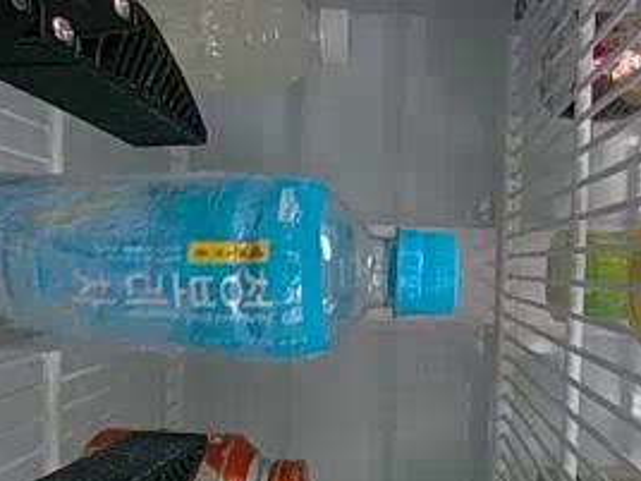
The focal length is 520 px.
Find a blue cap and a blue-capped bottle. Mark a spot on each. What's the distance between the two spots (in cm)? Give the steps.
Blue cap: at (426, 254), depth ≈ 17.8 cm
Blue-capped bottle: at (209, 262), depth ≈ 16.0 cm
Difference in the image plane ≈ 6.8 cm
Depth difference = 17.8 − 16.0 = 1.8 cm
Total distance = √(difference in the image plane² + depth difference²) = √(6.8² + 1.8²) = 7.0 cm
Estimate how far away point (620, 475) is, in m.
0.322
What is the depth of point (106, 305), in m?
0.164
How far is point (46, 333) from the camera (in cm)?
17.2
